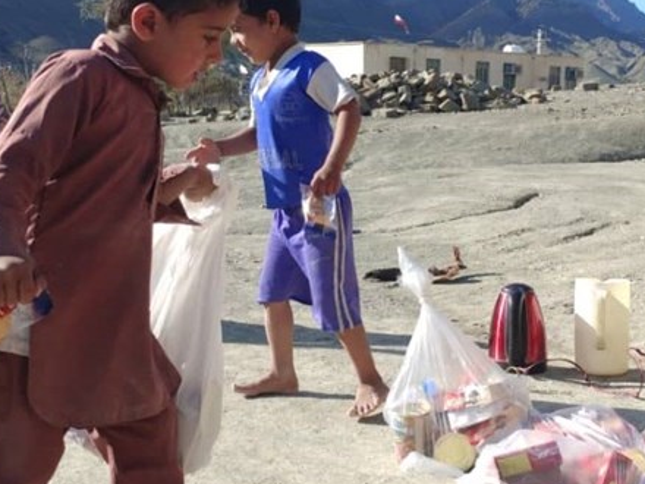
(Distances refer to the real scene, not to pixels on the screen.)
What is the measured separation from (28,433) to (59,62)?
864mm

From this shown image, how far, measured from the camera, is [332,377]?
181 inches

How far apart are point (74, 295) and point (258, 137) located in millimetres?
1911

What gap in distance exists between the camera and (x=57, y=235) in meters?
2.32

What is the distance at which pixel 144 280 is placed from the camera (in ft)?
8.02

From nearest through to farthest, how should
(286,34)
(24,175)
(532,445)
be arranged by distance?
1. (24,175)
2. (532,445)
3. (286,34)

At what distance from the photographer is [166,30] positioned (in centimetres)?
245

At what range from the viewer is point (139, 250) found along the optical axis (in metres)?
2.42

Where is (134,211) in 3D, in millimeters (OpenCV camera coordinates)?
(-451, -73, 2406)

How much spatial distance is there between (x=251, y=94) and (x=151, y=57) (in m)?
1.84

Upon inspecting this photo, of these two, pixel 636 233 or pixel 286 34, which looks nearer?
pixel 286 34

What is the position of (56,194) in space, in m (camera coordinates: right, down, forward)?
(-0.61, -0.11, 2.32)

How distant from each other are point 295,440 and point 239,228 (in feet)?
22.2

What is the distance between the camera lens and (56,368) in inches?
90.8

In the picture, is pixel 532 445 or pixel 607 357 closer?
pixel 532 445

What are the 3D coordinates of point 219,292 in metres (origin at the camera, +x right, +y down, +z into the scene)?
(-0.31, 0.15, 3.00)

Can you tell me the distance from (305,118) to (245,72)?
44821 mm

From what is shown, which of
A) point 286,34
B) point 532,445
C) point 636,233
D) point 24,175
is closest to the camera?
point 24,175

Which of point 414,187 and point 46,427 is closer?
point 46,427

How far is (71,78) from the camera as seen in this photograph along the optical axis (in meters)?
2.27

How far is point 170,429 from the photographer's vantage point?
103 inches

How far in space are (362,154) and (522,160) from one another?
9.00 feet

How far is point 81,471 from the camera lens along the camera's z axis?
3476 millimetres
